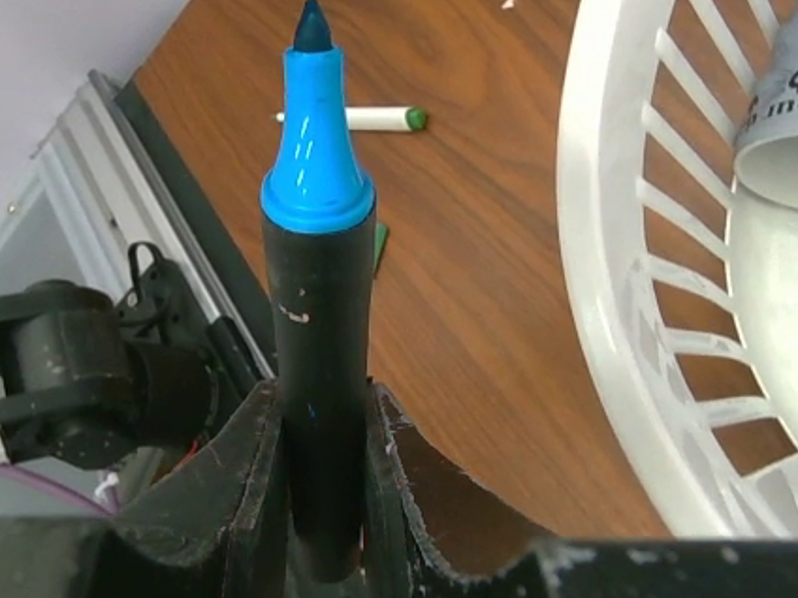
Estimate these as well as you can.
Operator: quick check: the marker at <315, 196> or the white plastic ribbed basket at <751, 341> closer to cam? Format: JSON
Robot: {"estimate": "marker"}
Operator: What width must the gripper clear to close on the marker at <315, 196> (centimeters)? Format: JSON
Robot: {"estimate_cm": 1.4}
